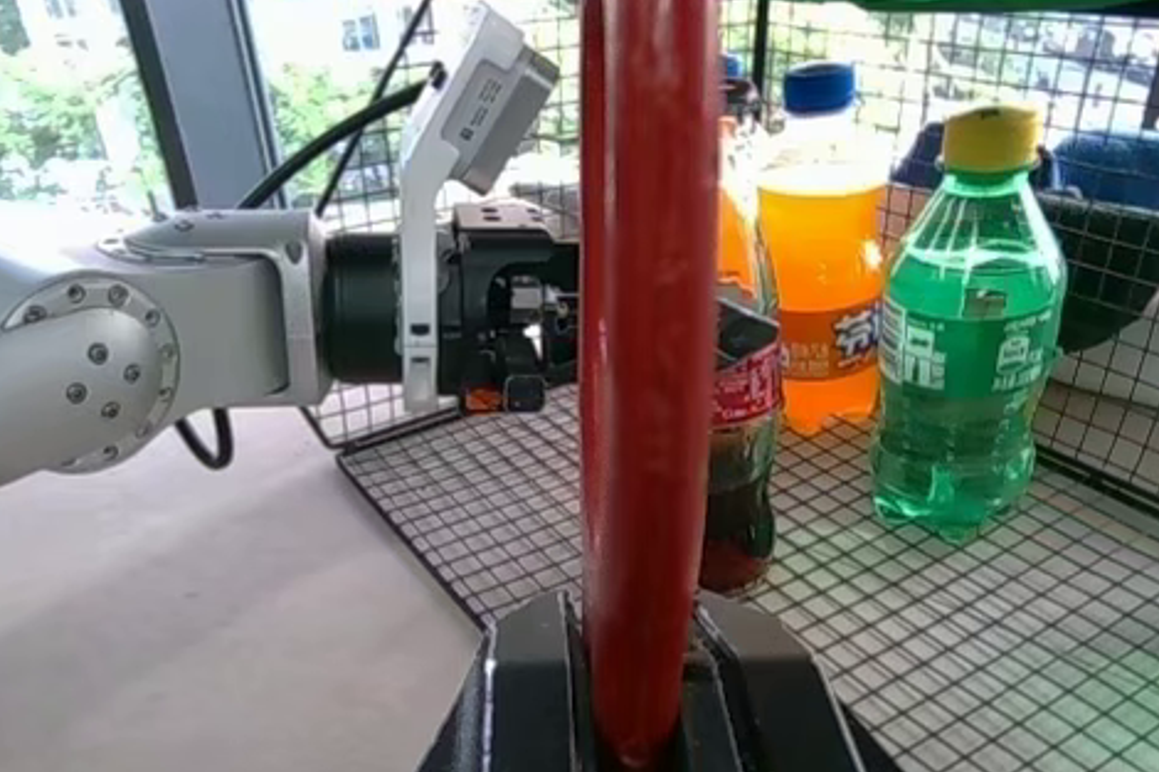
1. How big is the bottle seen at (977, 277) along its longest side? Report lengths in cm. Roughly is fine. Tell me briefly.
close to 15 cm
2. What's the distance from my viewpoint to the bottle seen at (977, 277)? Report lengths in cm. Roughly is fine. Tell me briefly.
Roughly 32 cm.
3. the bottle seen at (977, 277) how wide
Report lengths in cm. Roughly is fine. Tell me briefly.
Close to 6 cm.
